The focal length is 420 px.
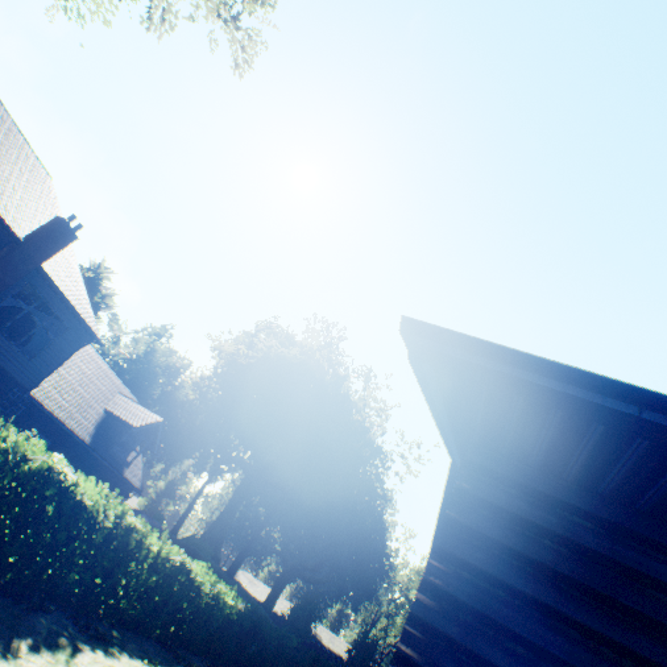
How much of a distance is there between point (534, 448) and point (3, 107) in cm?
2422

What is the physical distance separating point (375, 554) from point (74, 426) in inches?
1967

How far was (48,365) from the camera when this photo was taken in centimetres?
1843

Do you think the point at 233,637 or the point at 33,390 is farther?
the point at 233,637

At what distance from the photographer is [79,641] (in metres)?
9.30

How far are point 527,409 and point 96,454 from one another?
23640 mm

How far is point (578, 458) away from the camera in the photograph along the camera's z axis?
124 inches

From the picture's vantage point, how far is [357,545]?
60.0 meters

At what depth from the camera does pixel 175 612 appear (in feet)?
52.2

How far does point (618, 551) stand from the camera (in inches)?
121

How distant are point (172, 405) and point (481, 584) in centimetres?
6894

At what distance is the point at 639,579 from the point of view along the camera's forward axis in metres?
2.95

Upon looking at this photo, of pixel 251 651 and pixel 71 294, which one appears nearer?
pixel 71 294

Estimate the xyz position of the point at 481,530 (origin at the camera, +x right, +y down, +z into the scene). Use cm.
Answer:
(110, 145, 326)

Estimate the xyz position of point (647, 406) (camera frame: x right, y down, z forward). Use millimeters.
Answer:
(1740, 397, 2394)

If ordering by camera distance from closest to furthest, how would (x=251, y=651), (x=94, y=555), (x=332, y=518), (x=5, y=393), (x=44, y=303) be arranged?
1. (x=94, y=555)
2. (x=5, y=393)
3. (x=44, y=303)
4. (x=251, y=651)
5. (x=332, y=518)

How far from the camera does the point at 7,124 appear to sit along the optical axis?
1760cm

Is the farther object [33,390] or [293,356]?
[293,356]

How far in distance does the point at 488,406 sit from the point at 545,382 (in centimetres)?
71

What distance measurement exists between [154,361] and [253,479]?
27.7m

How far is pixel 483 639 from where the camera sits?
2.86 m

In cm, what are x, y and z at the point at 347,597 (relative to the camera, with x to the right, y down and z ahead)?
(185, 3545, 5979)

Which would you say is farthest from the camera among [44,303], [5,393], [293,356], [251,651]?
[293,356]
